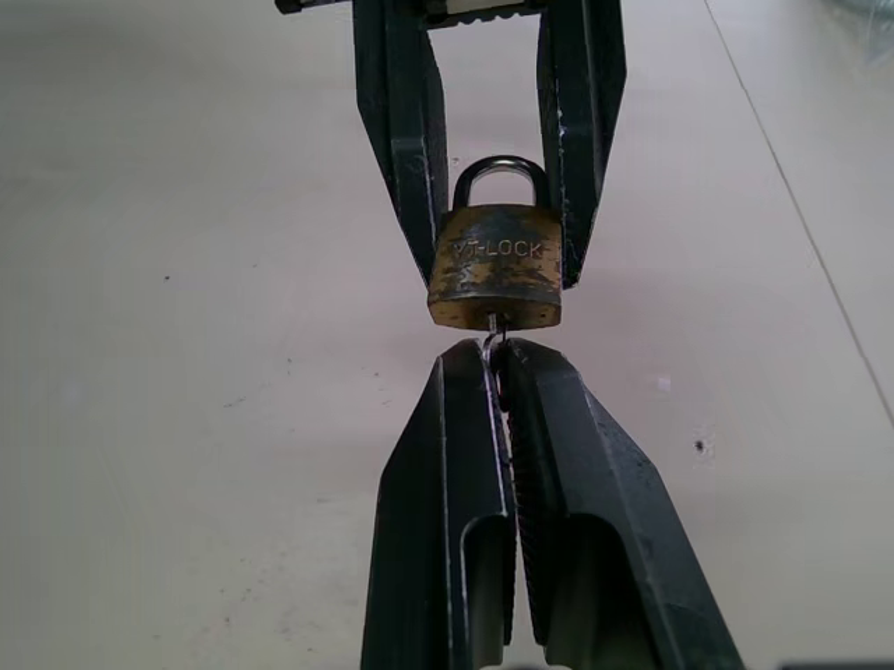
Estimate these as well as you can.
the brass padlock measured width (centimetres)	2.2
